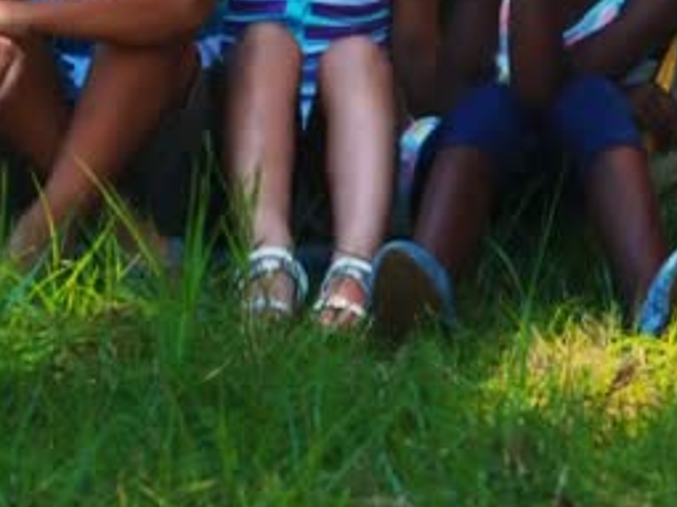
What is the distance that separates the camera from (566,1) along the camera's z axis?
4301 mm

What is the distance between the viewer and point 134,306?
3686 millimetres

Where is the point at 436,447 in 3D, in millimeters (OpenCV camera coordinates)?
(119, 236, 3276)

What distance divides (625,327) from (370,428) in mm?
704

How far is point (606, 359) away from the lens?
12.1 feet

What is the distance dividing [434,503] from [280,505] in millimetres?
182

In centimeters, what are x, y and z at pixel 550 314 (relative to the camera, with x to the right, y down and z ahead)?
(31, 9, 391)

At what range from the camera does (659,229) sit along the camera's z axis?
392 cm

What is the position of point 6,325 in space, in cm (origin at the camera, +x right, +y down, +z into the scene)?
(-44, 9, 353)

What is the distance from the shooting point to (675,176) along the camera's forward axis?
15.1 feet

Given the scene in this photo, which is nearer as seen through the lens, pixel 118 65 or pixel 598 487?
pixel 598 487

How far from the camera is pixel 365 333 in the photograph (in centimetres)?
372

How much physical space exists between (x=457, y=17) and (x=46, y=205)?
0.80 meters

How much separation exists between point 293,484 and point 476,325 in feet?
2.68

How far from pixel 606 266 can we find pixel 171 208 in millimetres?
677

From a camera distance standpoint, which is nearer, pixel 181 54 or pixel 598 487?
pixel 598 487

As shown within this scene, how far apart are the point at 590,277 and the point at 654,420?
2.66 ft

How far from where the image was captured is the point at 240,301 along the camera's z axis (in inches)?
147

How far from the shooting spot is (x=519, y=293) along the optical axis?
4061 mm

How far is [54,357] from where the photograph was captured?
3.45 meters

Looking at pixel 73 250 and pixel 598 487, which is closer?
pixel 598 487
